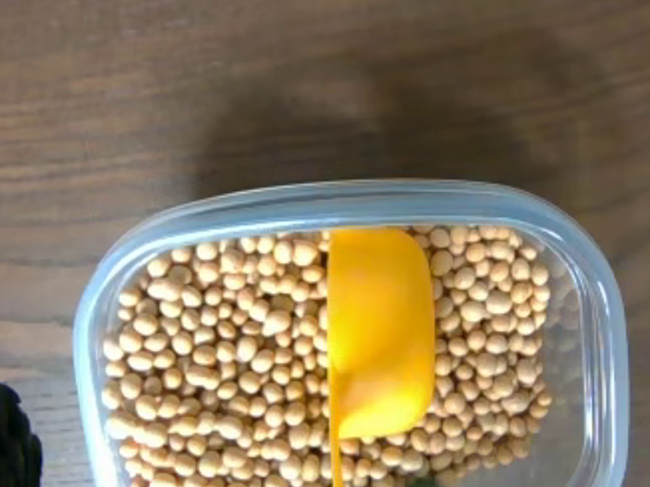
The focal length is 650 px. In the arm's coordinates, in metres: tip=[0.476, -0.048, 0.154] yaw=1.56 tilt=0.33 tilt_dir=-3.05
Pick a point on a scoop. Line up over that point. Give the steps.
Scoop: pixel (381, 340)
Spot straight below the gripper: (346, 276)
Gap right in the picture ≈ 0.011 m
Gap up in the picture ≈ -0.019 m
Picture right, in the arm's axes = (cos(yaw), sin(yaw)) = (cos(1.56), sin(1.56)) = (0.011, 1.000)
Picture up, in the arm's axes = (-sin(yaw), cos(yaw)) = (-1.000, 0.011)
Move = gap right * picture right + gap up * picture up = 0.011 * (0.011, 1.000) + (-0.019) * (-1.000, 0.011) = (0.019, 0.011) m
New position = tip + move = (0.476, -0.048) + (0.019, 0.011) = (0.495, -0.037) m
Length of the move = sqrt(0.019^2 + 0.011^2) = 0.022 m
Lined up to begin with (within 0.02 m)? 0.022 >= 0.02, so no
